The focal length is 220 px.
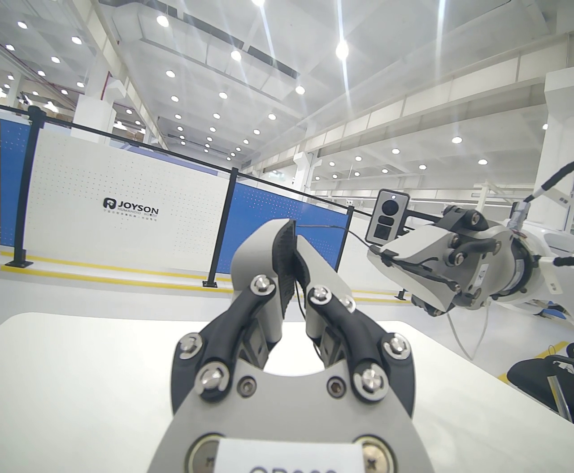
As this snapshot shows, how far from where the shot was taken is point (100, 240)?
1696 millimetres

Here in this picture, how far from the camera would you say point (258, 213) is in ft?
7.25

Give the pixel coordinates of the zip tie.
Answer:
(329, 227)

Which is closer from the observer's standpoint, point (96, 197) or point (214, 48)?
point (96, 197)

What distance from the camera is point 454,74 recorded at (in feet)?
11.54

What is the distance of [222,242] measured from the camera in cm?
212.6

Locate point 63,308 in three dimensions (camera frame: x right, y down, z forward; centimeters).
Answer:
(-141.5, 44.2, 123.1)

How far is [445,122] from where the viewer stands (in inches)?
168.14

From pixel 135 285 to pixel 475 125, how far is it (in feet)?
19.47

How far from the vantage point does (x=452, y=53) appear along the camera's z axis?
10.690 ft

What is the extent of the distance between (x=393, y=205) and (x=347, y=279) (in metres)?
2.77

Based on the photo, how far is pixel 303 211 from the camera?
7.923 feet

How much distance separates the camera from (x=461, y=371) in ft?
1.64

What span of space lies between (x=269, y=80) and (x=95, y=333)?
5.71 metres

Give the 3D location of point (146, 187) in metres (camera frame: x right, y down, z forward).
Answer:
(-1.200, -0.406, 1.730)

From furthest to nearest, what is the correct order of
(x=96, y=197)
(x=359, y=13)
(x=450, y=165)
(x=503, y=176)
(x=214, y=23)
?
(x=450, y=165), (x=503, y=176), (x=214, y=23), (x=359, y=13), (x=96, y=197)

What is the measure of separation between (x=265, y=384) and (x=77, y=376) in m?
0.36

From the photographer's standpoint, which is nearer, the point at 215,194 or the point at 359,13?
the point at 215,194
